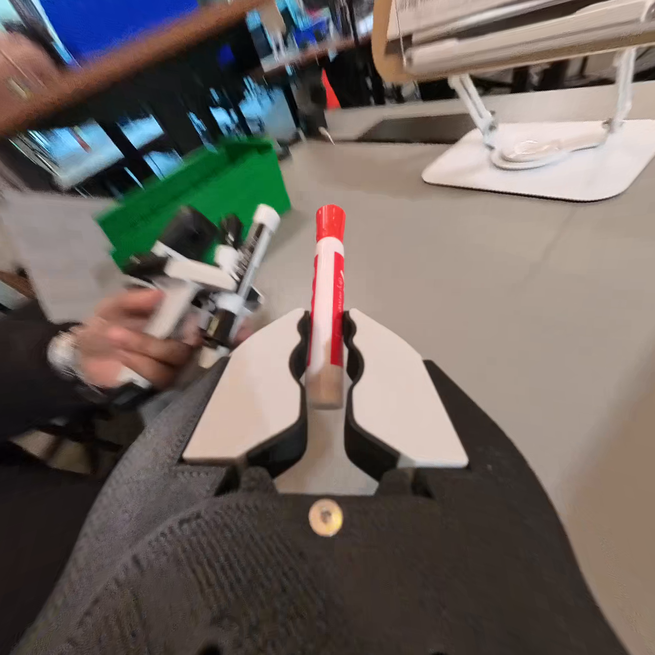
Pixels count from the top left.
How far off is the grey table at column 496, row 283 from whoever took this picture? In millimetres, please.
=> Roughly 253mm.
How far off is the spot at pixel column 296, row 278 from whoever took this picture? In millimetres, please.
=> Roughly 358mm.
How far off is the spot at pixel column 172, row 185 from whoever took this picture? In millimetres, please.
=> Roughly 525mm.
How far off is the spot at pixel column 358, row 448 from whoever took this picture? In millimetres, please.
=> Roughly 73mm.
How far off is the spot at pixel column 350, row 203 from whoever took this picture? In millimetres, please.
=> Roughly 435mm.
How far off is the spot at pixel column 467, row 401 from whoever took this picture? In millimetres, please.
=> Roughly 80mm.
